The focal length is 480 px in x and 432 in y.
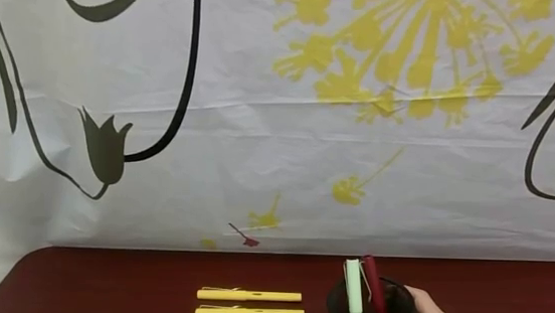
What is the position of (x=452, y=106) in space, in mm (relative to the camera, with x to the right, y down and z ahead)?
(176, -54, 501)

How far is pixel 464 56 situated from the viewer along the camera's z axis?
0.47 m

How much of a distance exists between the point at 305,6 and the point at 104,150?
27.8 centimetres

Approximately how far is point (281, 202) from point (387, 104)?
185 millimetres

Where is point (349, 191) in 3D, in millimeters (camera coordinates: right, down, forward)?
(85, 46, 571)

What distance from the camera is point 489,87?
48.8 cm

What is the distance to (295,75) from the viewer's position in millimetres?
497

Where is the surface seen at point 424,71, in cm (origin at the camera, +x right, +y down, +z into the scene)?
(14.0, -8.7, 48.1)

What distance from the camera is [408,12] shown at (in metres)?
0.45

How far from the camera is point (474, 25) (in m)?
0.46

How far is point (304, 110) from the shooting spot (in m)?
0.52

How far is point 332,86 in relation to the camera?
496mm

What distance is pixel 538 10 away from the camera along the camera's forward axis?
443 millimetres

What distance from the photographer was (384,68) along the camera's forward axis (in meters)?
0.48
